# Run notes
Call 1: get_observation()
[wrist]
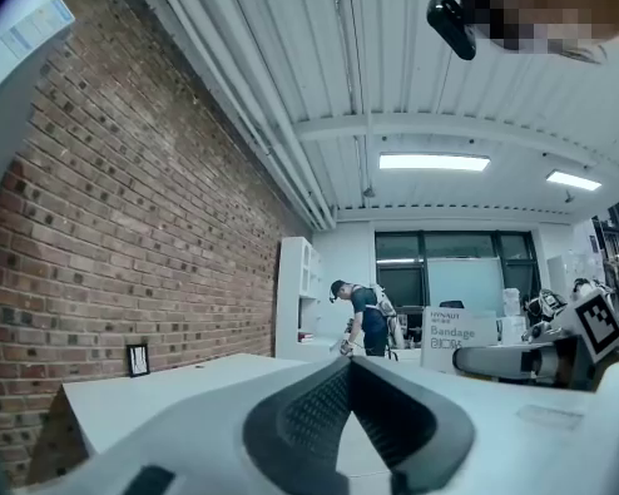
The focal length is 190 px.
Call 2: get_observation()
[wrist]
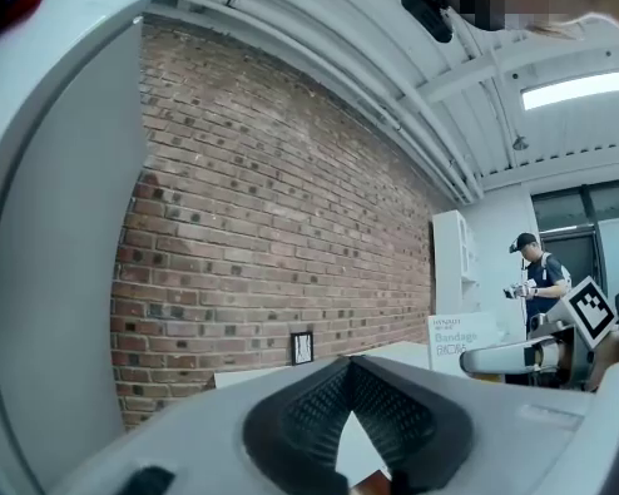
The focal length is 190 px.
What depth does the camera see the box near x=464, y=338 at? 0.5 ft
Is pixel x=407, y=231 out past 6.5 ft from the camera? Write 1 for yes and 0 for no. 0
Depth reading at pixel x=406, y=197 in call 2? 5.1 ft
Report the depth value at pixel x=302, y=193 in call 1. 8.1 ft
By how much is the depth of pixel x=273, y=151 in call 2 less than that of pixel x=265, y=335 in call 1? 2.9 ft
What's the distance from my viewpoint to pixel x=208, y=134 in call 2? 2.5 ft
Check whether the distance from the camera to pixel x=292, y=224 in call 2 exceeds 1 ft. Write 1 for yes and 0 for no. 1
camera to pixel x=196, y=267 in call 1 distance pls 3.8 ft
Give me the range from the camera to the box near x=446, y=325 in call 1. 0.5 ft
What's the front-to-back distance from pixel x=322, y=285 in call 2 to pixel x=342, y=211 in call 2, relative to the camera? 0.5 ft
